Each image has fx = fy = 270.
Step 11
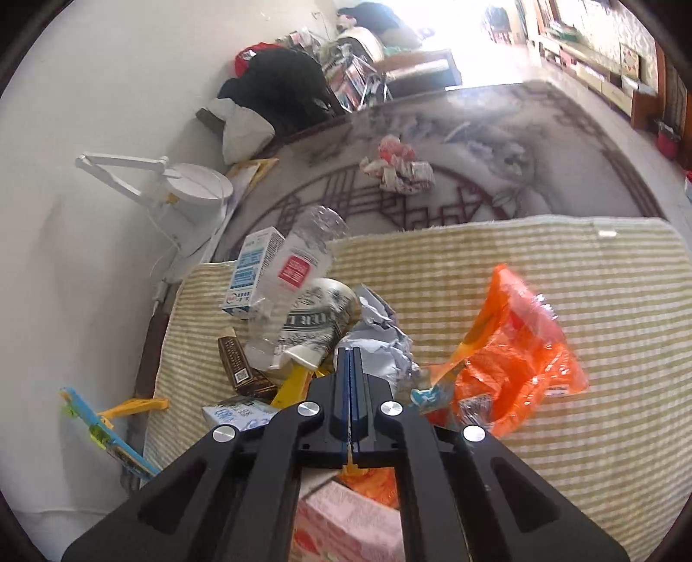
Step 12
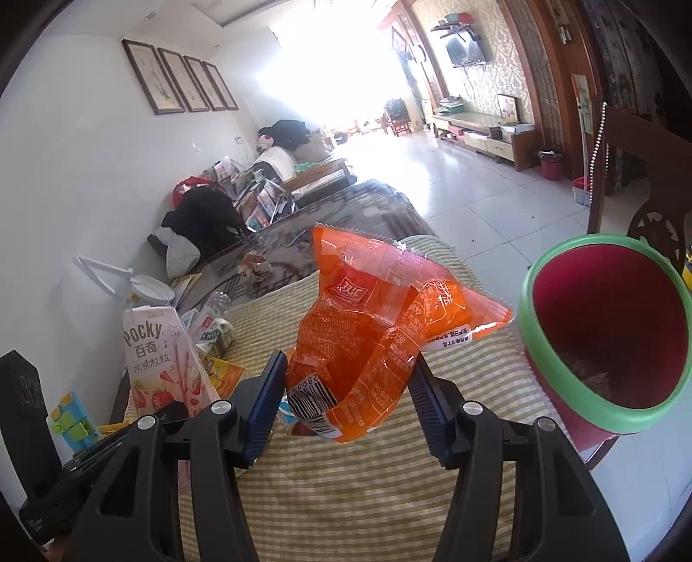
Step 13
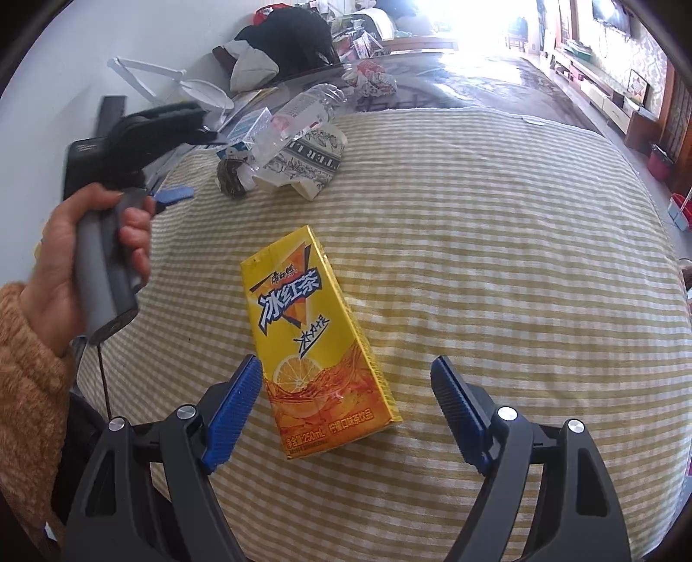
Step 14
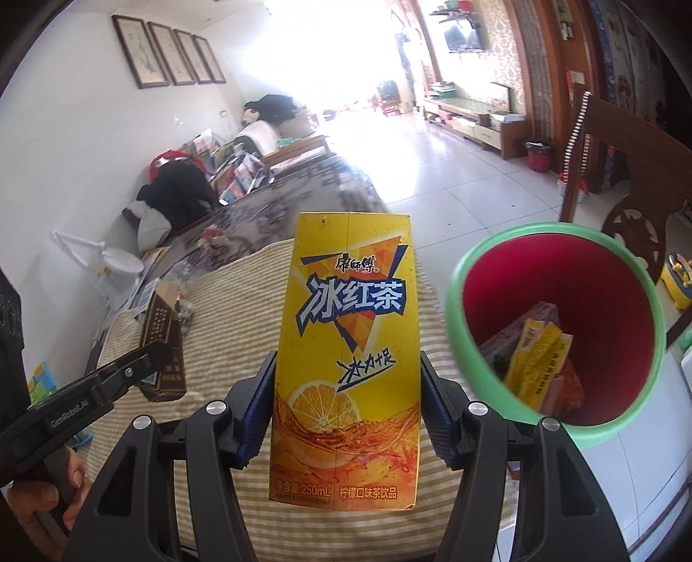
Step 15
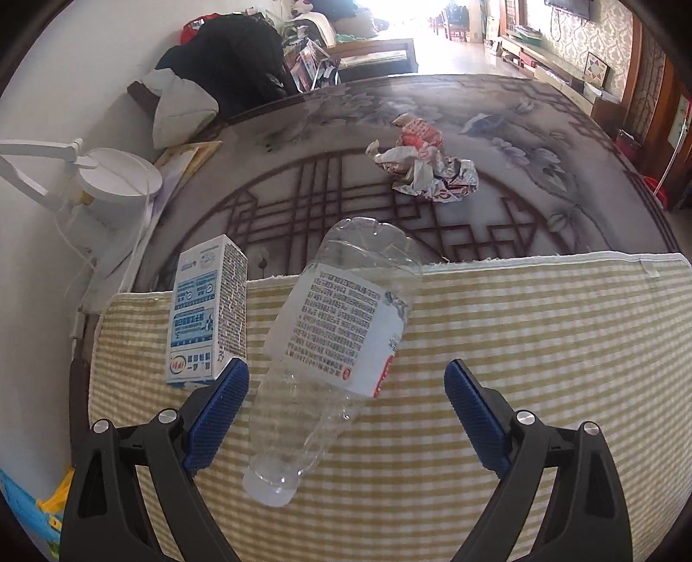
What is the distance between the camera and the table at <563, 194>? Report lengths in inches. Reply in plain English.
Judging by eye, the table at <563, 194> is 7.1 inches from the camera.

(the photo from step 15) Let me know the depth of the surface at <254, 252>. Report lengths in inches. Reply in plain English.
The surface at <254, 252> has a depth from the camera of 8.9 inches.

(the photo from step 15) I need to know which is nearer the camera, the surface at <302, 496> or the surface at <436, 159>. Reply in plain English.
Of the surface at <302, 496> and the surface at <436, 159>, the lower depth value goes to the surface at <302, 496>.

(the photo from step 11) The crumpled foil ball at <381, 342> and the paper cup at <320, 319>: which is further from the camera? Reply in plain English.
Of the crumpled foil ball at <381, 342> and the paper cup at <320, 319>, the one with the larger depth is the paper cup.

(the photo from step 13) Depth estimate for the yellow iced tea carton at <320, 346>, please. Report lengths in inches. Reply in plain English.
From the lens, the yellow iced tea carton at <320, 346> is about 5.1 inches away.

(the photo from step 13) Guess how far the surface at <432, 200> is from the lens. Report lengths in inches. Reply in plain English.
The distance between the lens and the surface at <432, 200> is 7.9 inches.

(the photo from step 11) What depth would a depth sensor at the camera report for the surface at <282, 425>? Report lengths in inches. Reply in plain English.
Along the camera's viewing axis, the surface at <282, 425> is 2.8 inches out.

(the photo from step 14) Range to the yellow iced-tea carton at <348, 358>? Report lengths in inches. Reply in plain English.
The yellow iced-tea carton at <348, 358> has a depth from the camera of 3.8 inches.

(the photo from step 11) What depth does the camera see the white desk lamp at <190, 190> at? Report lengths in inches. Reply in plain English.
The white desk lamp at <190, 190> lies at roughly 17.0 inches from the camera.

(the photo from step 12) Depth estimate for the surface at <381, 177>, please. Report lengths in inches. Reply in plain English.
The depth at the surface at <381, 177> is 115.1 inches.

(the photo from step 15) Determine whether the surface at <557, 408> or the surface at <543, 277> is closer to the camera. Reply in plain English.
In the comparison between the surface at <557, 408> and the surface at <543, 277>, the closer to the camera is the surface at <557, 408>.

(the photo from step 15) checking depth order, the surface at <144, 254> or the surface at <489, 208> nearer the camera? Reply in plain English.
When the surface at <144, 254> and the surface at <489, 208> are compared by distance to the camera, the closer is the surface at <489, 208>.

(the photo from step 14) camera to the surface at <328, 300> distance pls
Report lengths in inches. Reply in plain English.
The surface at <328, 300> has a depth from the camera of 4.2 inches.

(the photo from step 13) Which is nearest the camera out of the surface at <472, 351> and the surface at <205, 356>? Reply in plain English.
Between the surface at <472, 351> and the surface at <205, 356>, the one that comes first in depth is the surface at <472, 351>.

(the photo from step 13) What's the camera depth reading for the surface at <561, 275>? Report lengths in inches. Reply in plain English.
Along the camera's viewing axis, the surface at <561, 275> is 5.5 inches out.

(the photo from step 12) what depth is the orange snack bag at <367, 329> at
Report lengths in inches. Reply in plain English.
The distance from the camera to the orange snack bag at <367, 329> is 4.4 inches.

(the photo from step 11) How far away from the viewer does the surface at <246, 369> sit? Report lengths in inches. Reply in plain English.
The distance between the lens and the surface at <246, 369> is 8.9 inches.

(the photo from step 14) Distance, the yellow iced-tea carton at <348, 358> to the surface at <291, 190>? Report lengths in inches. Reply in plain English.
Going straight from the yellow iced-tea carton at <348, 358> to the surface at <291, 190> covers 25.9 inches.

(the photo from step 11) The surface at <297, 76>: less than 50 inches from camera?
yes

